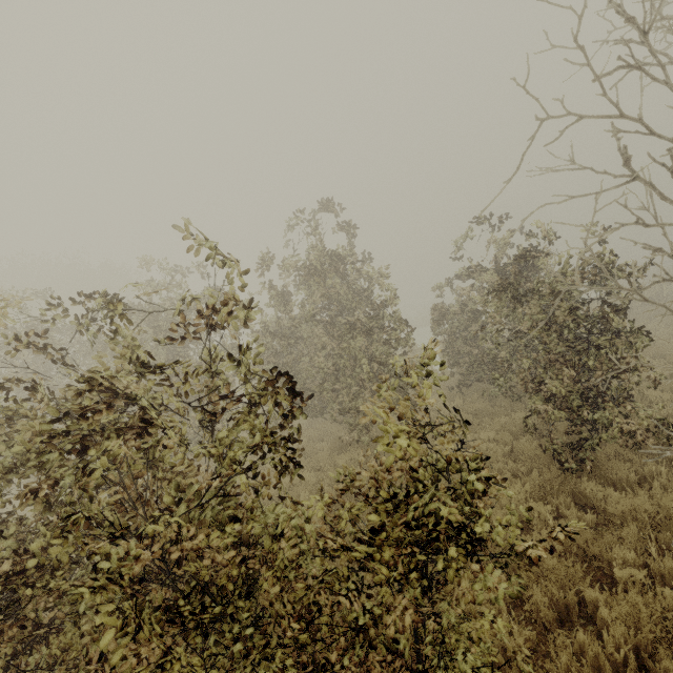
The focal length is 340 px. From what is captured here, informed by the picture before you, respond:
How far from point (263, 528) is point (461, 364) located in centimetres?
980

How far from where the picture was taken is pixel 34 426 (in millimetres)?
2730

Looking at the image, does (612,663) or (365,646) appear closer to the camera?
(365,646)

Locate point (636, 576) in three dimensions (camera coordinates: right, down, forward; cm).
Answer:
(355, 284, 398)

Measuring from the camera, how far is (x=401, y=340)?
8.77 metres

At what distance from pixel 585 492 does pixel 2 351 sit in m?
17.6

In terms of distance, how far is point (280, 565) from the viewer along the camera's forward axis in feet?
6.47

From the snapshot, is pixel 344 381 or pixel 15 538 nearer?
pixel 15 538

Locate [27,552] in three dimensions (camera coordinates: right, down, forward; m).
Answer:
(-2.32, 1.63, 2.53)

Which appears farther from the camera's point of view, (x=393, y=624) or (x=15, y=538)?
(x=15, y=538)

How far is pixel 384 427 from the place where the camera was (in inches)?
57.9

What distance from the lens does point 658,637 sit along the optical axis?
3441 millimetres

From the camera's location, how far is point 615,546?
15.2 ft

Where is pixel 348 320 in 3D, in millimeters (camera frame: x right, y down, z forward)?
(342, -461, 9508)

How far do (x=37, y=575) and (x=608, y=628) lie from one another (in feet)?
18.1

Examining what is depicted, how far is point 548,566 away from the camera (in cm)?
409

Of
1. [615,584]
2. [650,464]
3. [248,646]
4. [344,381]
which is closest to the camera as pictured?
[248,646]

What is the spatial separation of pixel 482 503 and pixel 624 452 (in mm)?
6080

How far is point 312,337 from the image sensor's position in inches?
389

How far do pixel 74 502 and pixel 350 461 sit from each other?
7445 millimetres

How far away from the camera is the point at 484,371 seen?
35.8 ft

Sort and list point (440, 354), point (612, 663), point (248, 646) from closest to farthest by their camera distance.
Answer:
point (248, 646), point (612, 663), point (440, 354)
